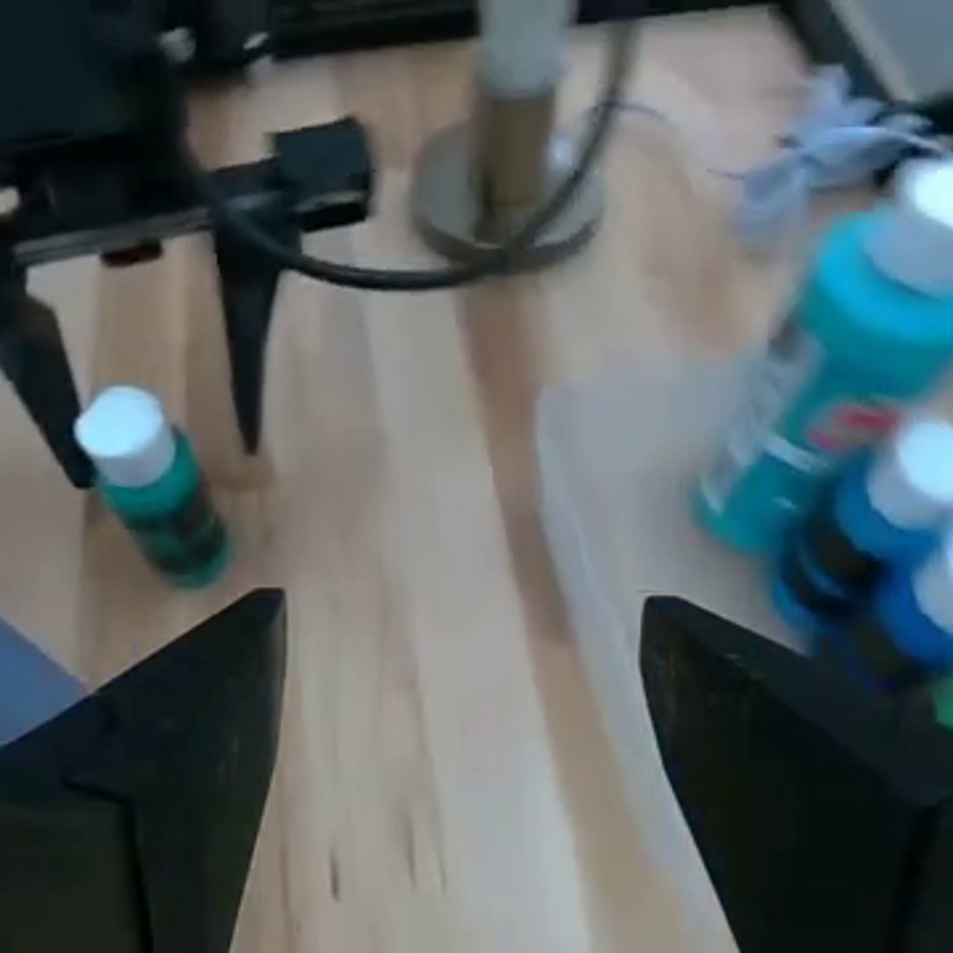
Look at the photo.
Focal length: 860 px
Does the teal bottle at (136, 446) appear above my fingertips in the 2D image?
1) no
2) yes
2) yes
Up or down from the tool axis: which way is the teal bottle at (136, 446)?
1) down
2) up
1) down
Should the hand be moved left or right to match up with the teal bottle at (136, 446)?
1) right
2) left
2) left
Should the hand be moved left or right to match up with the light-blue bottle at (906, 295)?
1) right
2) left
1) right
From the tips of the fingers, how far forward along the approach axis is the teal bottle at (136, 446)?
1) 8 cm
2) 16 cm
2) 16 cm
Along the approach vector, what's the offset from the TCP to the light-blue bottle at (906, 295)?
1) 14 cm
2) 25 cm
1) 14 cm
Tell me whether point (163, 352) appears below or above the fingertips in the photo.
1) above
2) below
1) above
